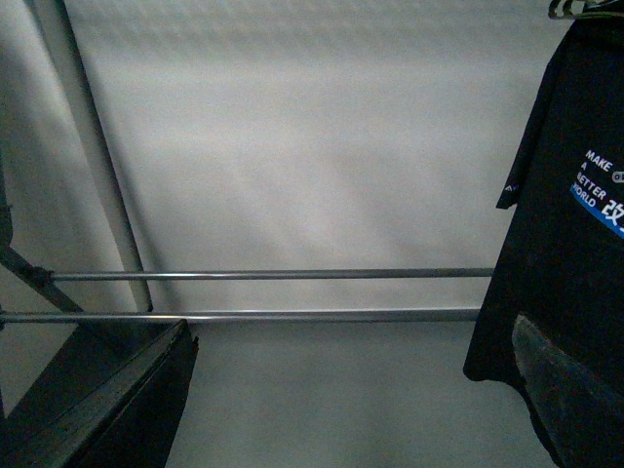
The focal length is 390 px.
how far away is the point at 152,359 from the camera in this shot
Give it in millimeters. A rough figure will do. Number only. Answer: 81
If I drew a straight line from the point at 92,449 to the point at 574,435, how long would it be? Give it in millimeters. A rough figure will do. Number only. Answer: 90
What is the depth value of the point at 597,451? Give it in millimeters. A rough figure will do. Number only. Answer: 73
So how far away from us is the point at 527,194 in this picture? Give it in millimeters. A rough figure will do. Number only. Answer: 685
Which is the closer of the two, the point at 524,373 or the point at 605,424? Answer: point at 605,424
